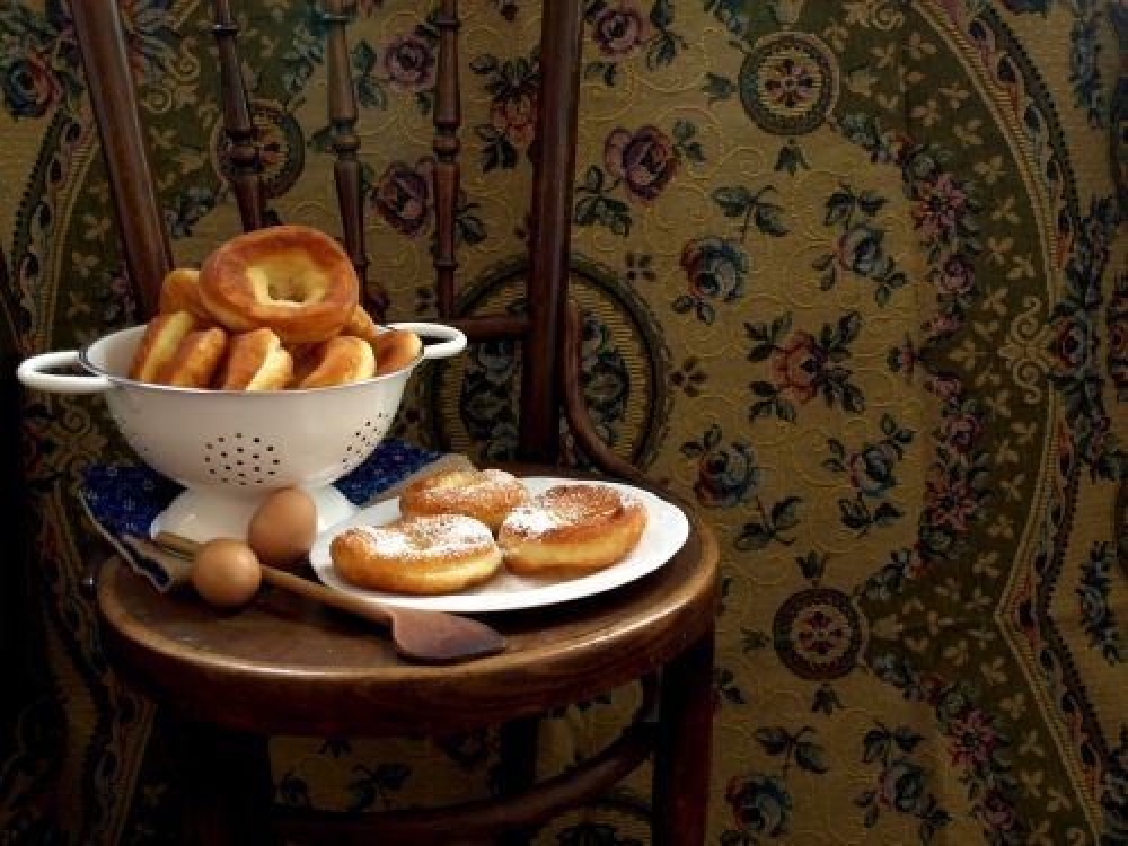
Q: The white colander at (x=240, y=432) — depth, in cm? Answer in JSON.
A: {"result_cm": 117.2}
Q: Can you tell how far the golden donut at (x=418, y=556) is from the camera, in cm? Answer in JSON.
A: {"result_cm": 114.8}
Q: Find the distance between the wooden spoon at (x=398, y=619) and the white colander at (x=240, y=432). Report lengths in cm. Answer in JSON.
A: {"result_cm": 17.9}
